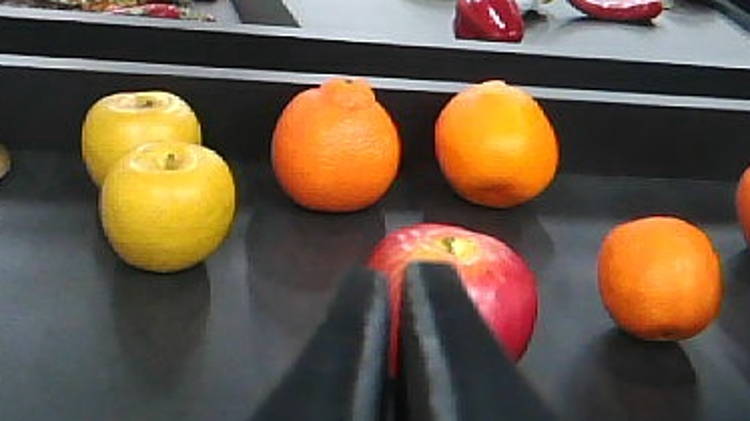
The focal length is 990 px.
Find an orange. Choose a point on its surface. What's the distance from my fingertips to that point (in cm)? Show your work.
Where the fingertips would meet: at (402, 328), depth ~ 12.0 cm
Orange: at (496, 141), depth ~ 73.0 cm
Forward = object depth - fingertip depth = 73.0 - 12.0 = 61.0 cm
Right of the fingertips ~ 7.1 cm
Down from the fingertips ~ 1.5 cm
Distance = sqrt(forward**2 + right**2 + down**2) = sqrt(61.0**2 + 7.1**2 + 1.5**2) = 61.4 cm
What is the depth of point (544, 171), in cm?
74.8
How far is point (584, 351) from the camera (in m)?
0.610
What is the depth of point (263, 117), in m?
0.775
